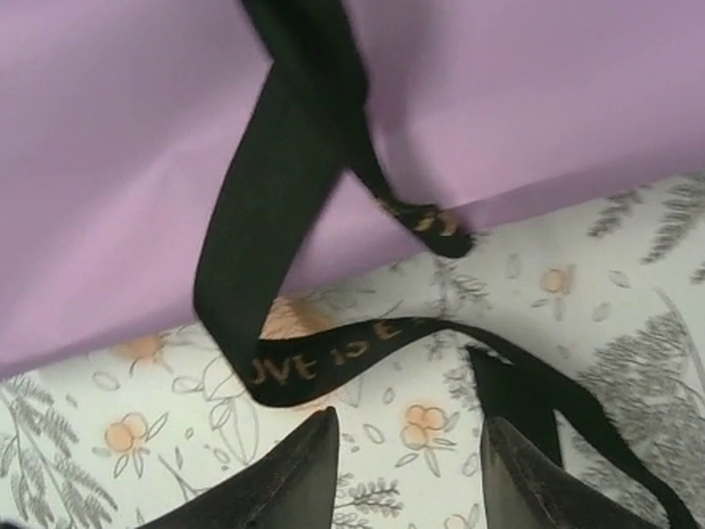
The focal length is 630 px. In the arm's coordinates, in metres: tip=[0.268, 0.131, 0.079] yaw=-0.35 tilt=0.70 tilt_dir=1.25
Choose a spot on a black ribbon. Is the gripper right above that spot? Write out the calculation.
Black ribbon: pixel (307, 134)
Going straight down, the gripper lands at: (416, 369)
Offset right in the picture ≈ -0.025 m
Offset up in the picture ≈ 0.070 m
Picture right, in the arm's axes = (cos(yaw), sin(yaw)) = (cos(-0.35), sin(-0.35)) = (0.939, -0.343)
Picture up, in the arm's axes = (-sin(yaw), cos(yaw)) = (0.343, 0.939)
Move = offset right * picture right + offset up * picture up = -0.025 * (0.939, -0.343) + 0.070 * (0.343, 0.939) = (0.001, 0.074) m
New position = tip + move = (0.268, 0.131) + (0.001, 0.074) = (0.269, 0.205) m
Length of the move = sqrt(0.001^2 + 0.074^2) = 0.074 m
Lined up (within 0.02 m)? 0.074 >= 0.02, so no
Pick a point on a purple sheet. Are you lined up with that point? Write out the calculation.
Purple sheet: pixel (78, 99)
Going straight down, the gripper lands at: (416, 369)
Offset right in the picture ≈ -0.084 m
Offset up in the picture ≈ 0.079 m
Picture right, in the arm's axes = (cos(yaw), sin(yaw)) = (cos(-0.35), sin(-0.35)) = (0.939, -0.343)
Picture up, in the arm's axes = (-sin(yaw), cos(yaw)) = (0.343, 0.939)
Move = offset right * picture right + offset up * picture up = -0.084 * (0.939, -0.343) + 0.079 * (0.343, 0.939) = (-0.052, 0.103) m
New position = tip + move = (0.268, 0.131) + (-0.052, 0.103) = (0.216, 0.234) m
Length of the move = sqrt((-0.052)^2 + 0.103^2) = 0.115 m
Lined up (within 0.02 m)? 0.115 >= 0.02, so no
